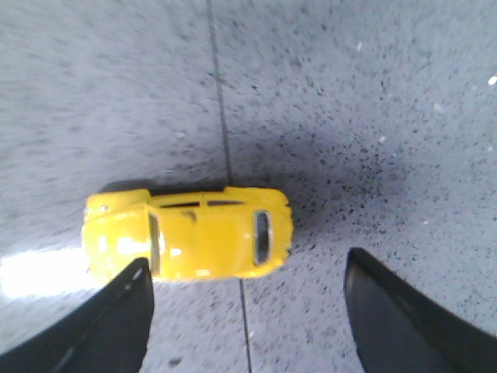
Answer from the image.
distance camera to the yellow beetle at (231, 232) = 16.6cm.
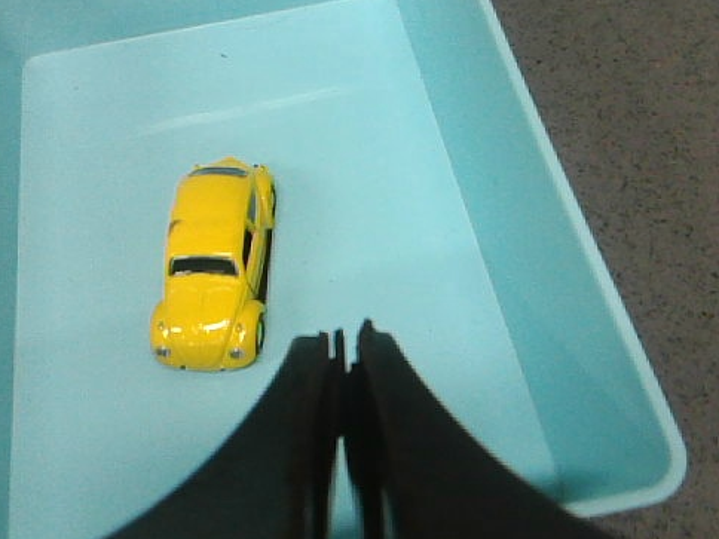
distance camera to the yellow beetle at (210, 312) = 30.7cm.
